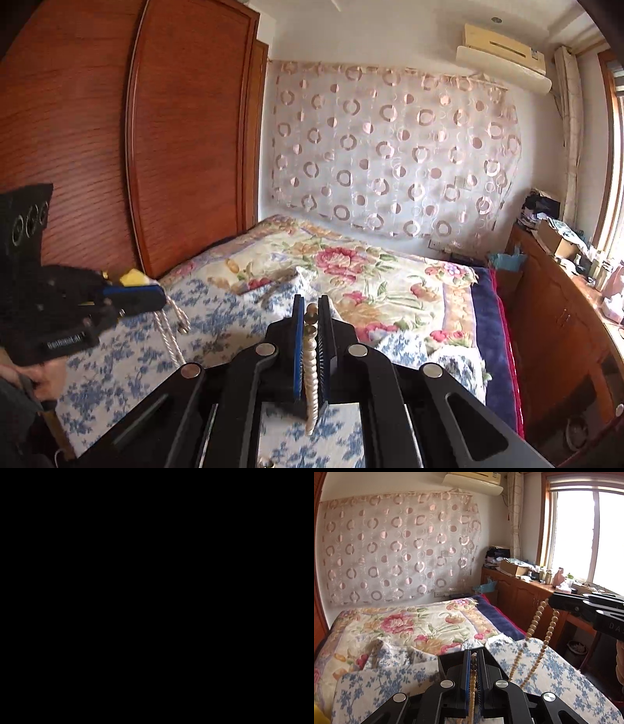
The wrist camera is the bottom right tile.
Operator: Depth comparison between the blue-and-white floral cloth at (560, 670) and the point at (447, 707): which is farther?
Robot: the blue-and-white floral cloth at (560, 670)
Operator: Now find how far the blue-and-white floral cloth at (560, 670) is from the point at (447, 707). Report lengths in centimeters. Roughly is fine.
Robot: 45 centimeters
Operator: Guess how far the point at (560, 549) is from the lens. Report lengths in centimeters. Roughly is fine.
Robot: 171 centimeters
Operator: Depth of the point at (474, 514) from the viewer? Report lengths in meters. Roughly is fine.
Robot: 2.03 meters
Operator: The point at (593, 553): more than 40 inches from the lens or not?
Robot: yes
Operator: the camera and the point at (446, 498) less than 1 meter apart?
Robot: no
